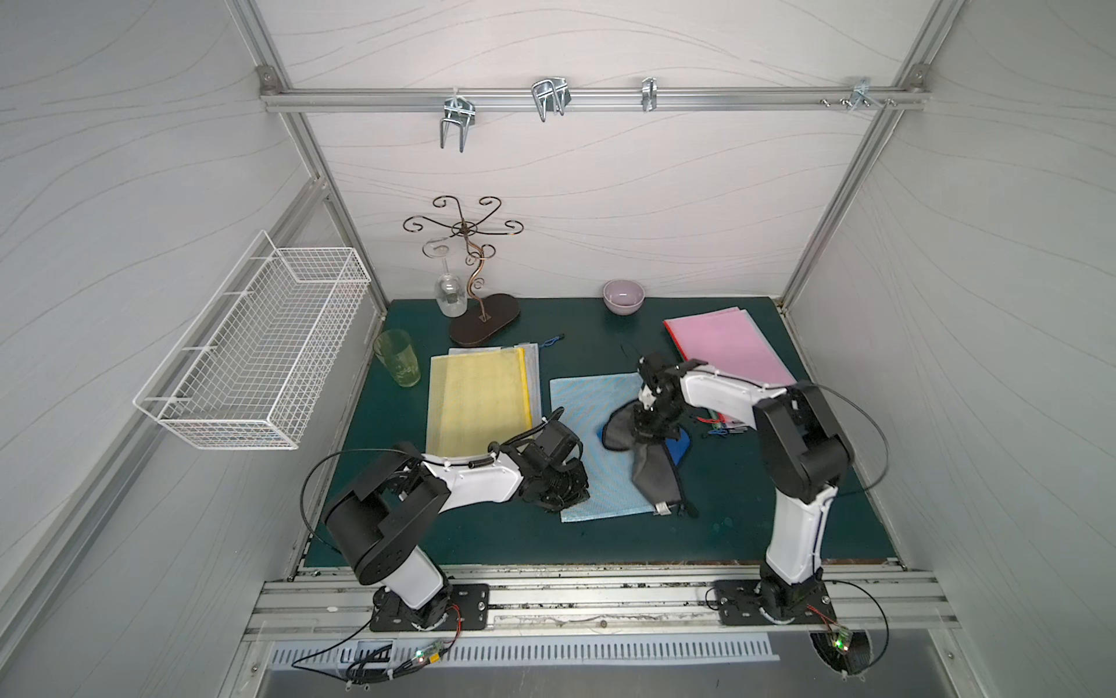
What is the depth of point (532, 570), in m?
0.818
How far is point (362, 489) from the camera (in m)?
0.474
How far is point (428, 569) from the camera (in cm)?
58.7
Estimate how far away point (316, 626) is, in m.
0.736
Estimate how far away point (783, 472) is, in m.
0.535
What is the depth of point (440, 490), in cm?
46.5
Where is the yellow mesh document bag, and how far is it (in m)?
(476, 401), 1.023 m
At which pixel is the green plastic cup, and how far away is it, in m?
(399, 356), 0.966 m
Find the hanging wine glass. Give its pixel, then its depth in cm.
(452, 298), 95.3 cm
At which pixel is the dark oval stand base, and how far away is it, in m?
(483, 320), 1.182 m
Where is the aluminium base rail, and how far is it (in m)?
(541, 600), 0.763 m
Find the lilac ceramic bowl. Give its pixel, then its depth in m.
(621, 298), 1.214 m
